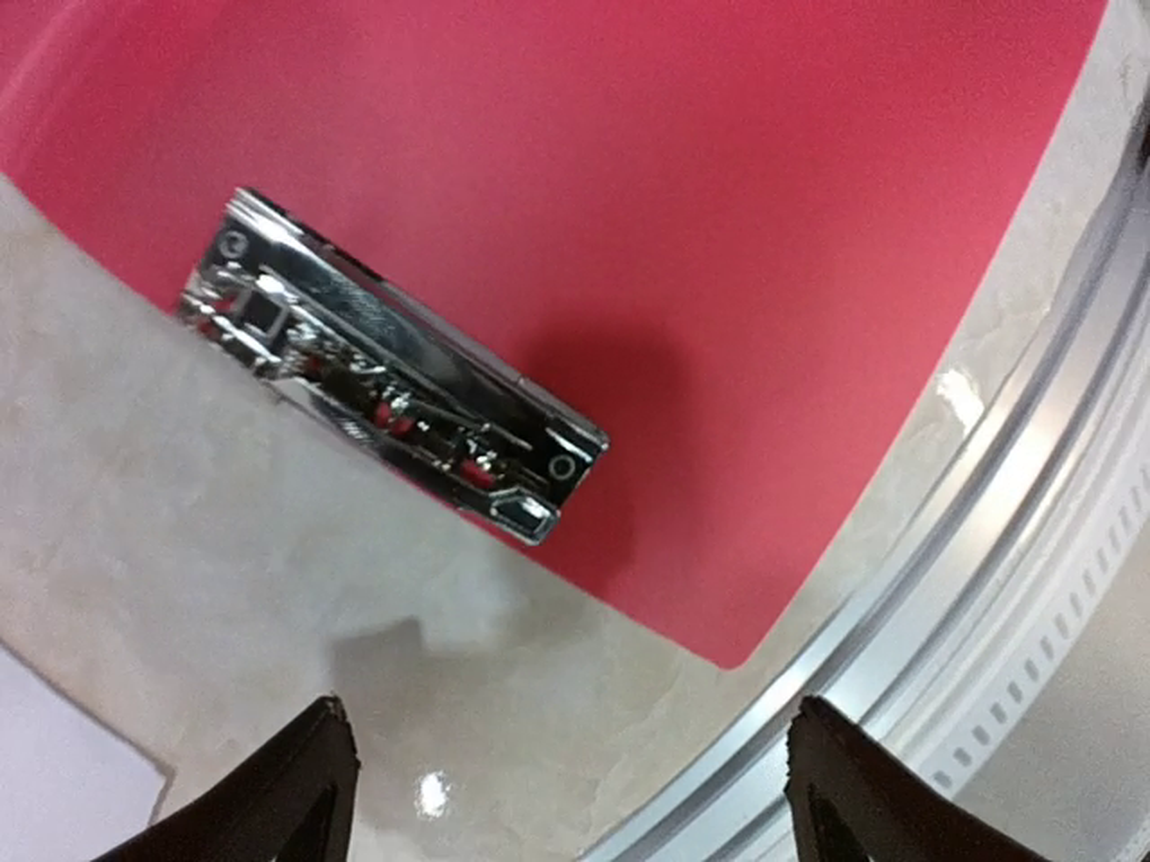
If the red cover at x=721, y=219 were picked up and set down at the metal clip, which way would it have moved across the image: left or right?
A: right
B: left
B
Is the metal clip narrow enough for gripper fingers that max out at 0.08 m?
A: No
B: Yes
B
